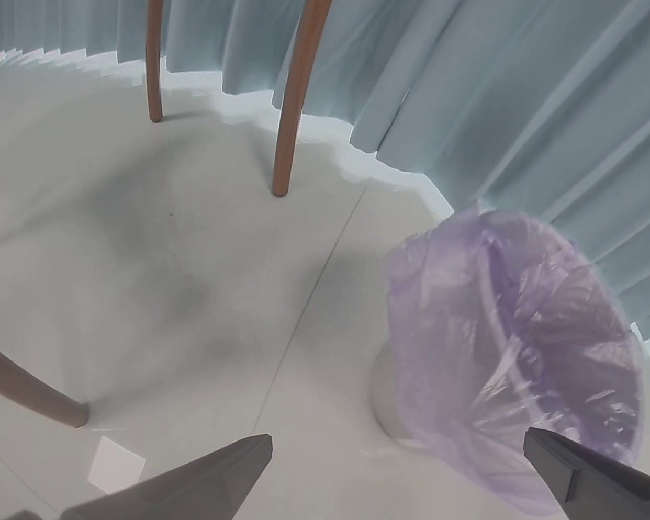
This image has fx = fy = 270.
What is the distance between the point at 611,183 and the point at 226,194, measured point to point?
(1) 171.4 cm (2) 81.4 cm
2
What is the distance between the point at 332,146 and the point at 261,226, measured point to point?
(1) 29.7 cm (2) 55.7 cm
1
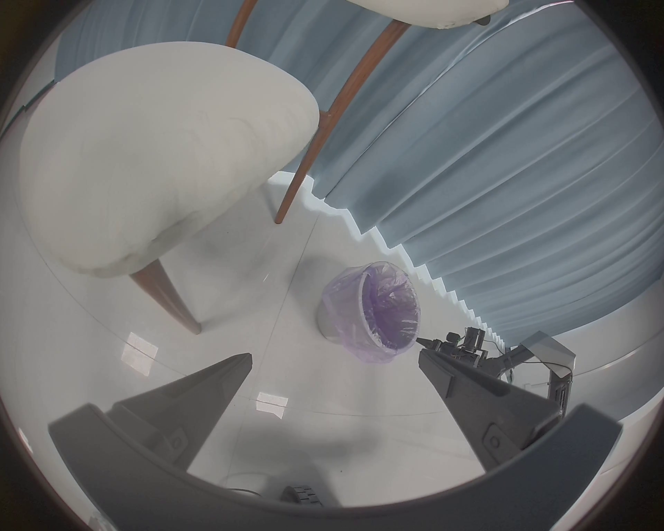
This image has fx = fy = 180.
What is the distance between the point at 457,285 and the point at 355,256, measured point to point?
(1) 77.0 cm (2) 38.4 cm
1
What is the distance between the point at 420,238 and the point at 295,287, measured point to point?
(1) 129.4 cm (2) 67.6 cm
2
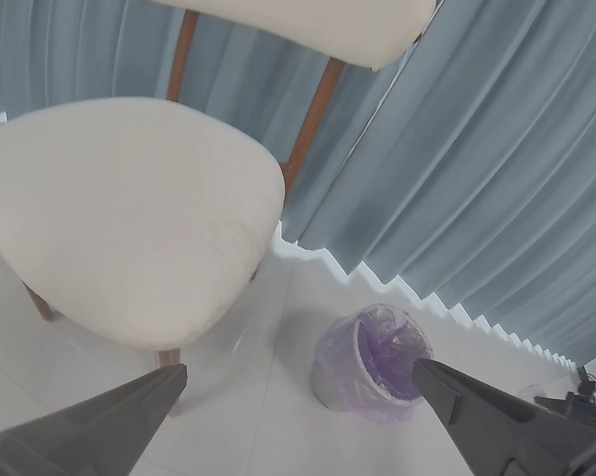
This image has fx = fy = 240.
What is the distance between the point at 354,443 and the point at 393,324, measured point to point?
(1) 33.5 cm (2) 62.5 cm
1
What is the distance between the point at 375,57 and the point at 343,343, measured point to point?
(1) 10.2 cm (2) 47.1 cm (3) 21.9 cm (4) 4.8 cm
2
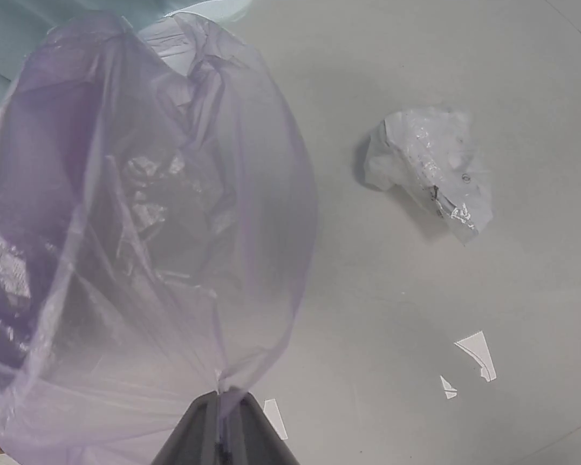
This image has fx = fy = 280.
What is the distance between the point at 326,267 and the point at 455,266, measured point to point?
(1) 12.3 cm (2) 5.7 cm
1
What is the distance between the point at 387,225 and the point at 321,336, measured point to point?
(1) 5.5 cm (2) 18.9 cm (3) 12.5 cm (4) 8.3 cm
3
